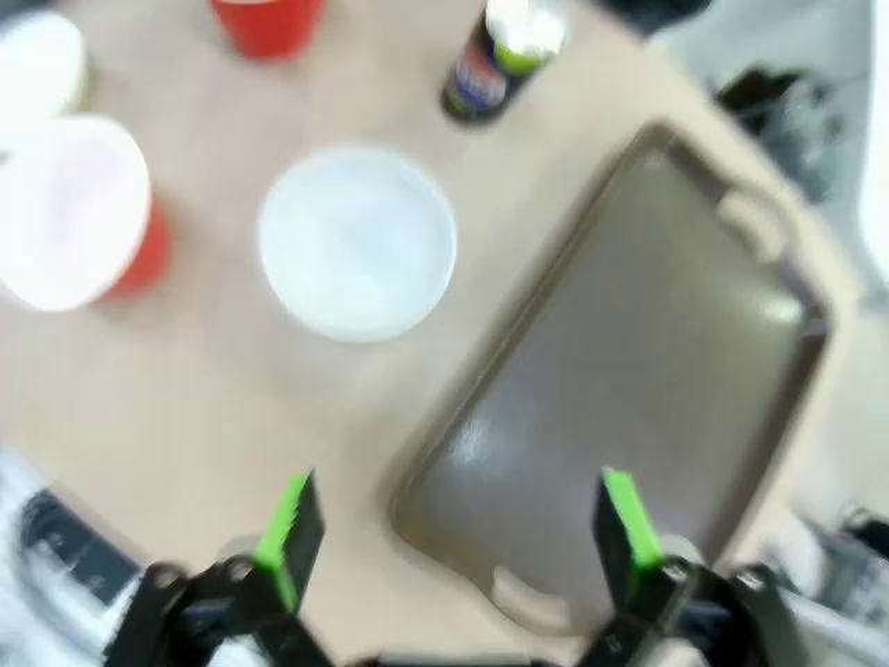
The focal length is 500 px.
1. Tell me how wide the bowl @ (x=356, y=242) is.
Approximately 0.134 metres.
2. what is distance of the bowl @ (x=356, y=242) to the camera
Approximately 0.330 metres.
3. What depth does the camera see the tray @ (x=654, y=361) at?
Approximately 0.378 metres.
